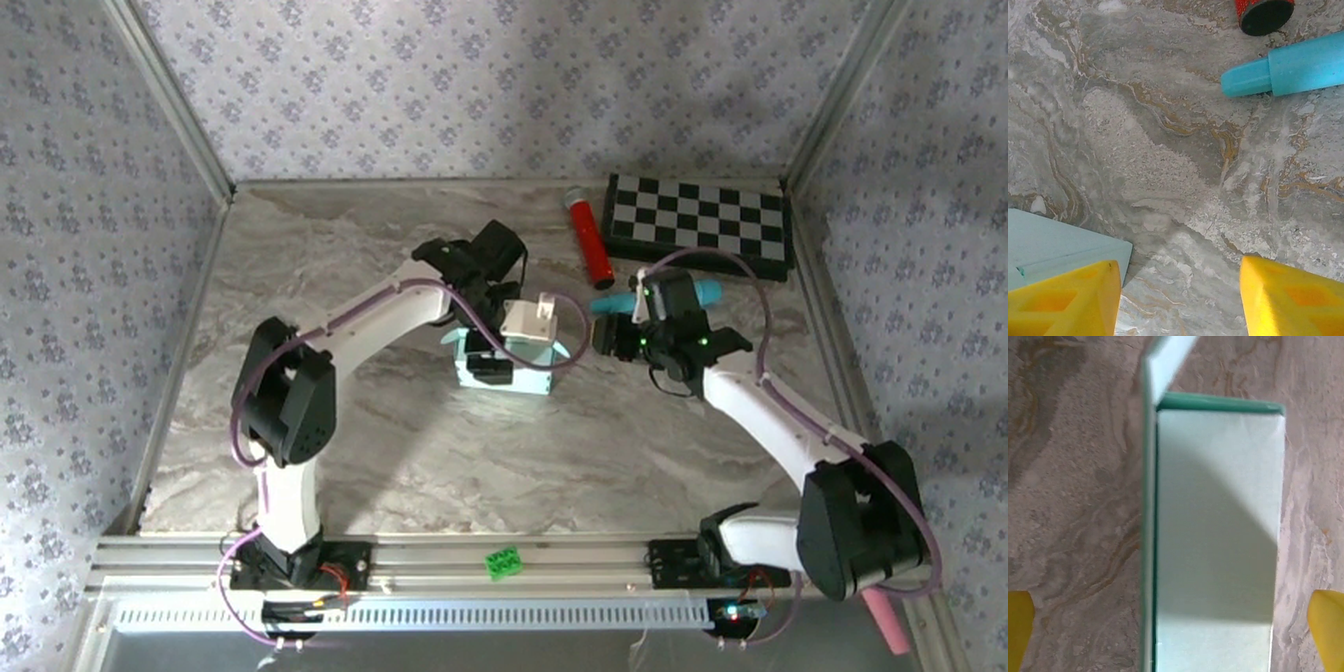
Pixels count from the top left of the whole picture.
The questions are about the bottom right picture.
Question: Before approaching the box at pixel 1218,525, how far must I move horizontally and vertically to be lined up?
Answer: Right 0.015 m and up 0.029 m.

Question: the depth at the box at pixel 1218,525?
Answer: 0.084 m.

